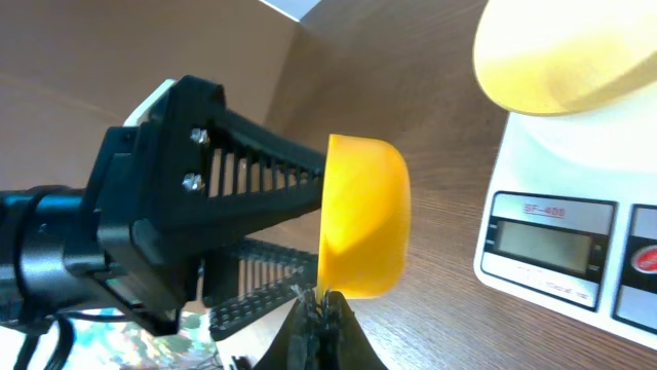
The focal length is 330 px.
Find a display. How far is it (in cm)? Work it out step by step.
Pixel: (548, 246)
Endpoints: (539, 261), (545, 228)
Apparent size = sqrt((545 - 539)**2 + (261 - 228)**2) = 34 px
True size ~ 1.9 cm
Distance = focal length * true size / apparent size = 330 * 1.9 / 34 = 18.4 cm
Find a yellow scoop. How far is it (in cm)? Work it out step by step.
Pixel: (365, 198)
Endpoints: (321, 215), (408, 220)
Apparent size = sqrt((408 - 321)**2 + (220 - 215)**2) = 87 px
True size ~ 3.0 cm
Distance = focal length * true size / apparent size = 330 * 3.0 / 87 = 11.4 cm
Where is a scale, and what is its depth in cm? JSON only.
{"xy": [567, 255], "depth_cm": 17.8}
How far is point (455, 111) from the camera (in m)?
0.308
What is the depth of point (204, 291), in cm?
19.4
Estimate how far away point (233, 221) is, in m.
0.107
